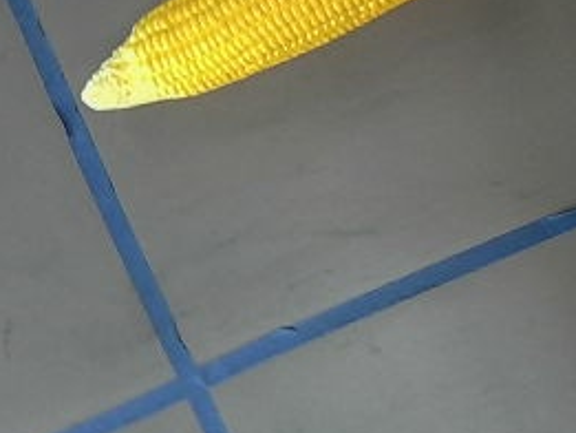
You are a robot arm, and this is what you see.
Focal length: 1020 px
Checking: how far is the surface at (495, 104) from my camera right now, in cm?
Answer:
It's roughly 43.1 centimetres from the lens.
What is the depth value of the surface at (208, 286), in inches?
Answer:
Somewhere near 18.4 inches.
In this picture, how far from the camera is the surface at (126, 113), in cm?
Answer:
The camera is 46.3 centimetres from the surface at (126, 113).
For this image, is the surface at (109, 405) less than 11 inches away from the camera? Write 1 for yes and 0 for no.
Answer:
0
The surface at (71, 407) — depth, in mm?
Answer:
Somewhere near 487 millimetres.
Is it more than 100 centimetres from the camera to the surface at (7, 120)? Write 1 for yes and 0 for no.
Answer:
0
